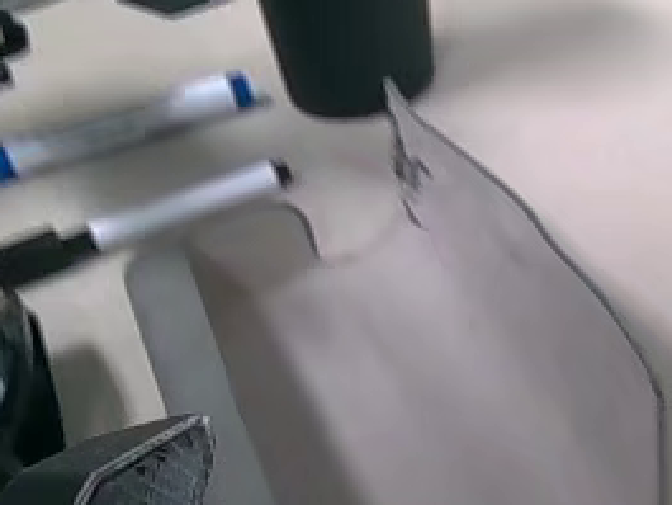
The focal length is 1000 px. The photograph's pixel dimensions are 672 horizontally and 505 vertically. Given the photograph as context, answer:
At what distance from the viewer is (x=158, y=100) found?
44.2 cm

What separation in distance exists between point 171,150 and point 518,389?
20.5 centimetres

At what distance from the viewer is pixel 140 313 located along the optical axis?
0.992 feet

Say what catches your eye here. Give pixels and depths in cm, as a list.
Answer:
- blue-capped marker (92, 133): 42.8 cm

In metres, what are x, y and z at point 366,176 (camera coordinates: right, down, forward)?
(0.012, -0.027, 0.369)

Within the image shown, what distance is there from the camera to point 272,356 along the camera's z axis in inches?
11.52

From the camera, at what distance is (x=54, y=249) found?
13.94 inches

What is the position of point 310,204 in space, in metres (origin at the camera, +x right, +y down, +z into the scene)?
(-0.008, -0.016, 0.361)

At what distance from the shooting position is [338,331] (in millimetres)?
298

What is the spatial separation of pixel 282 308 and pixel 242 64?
18.5 centimetres

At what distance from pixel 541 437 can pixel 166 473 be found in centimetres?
16.8

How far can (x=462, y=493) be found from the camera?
23.5 cm

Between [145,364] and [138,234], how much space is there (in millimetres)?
73

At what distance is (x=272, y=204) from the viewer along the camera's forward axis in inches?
13.56

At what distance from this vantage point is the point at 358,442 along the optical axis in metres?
0.26
